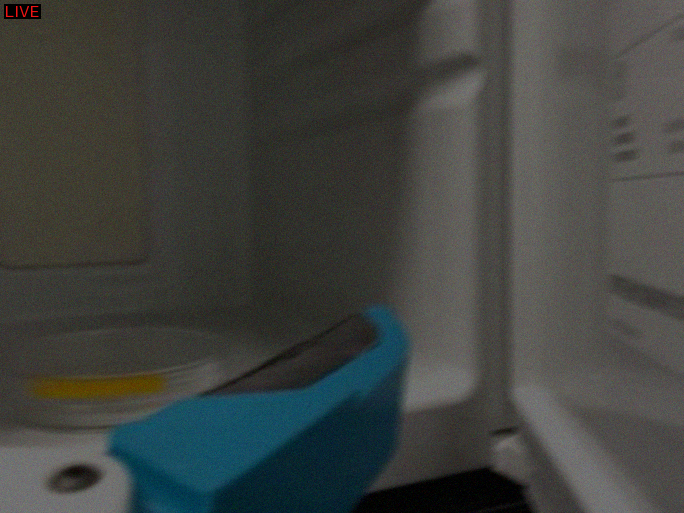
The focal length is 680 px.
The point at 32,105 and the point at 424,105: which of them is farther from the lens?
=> point at 32,105
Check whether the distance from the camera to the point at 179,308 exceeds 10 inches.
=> yep
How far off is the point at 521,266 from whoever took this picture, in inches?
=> 11
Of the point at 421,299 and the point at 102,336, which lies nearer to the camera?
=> point at 421,299
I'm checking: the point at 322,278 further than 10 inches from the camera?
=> yep
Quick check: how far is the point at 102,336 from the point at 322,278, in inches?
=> 6
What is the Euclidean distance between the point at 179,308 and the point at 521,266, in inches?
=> 12
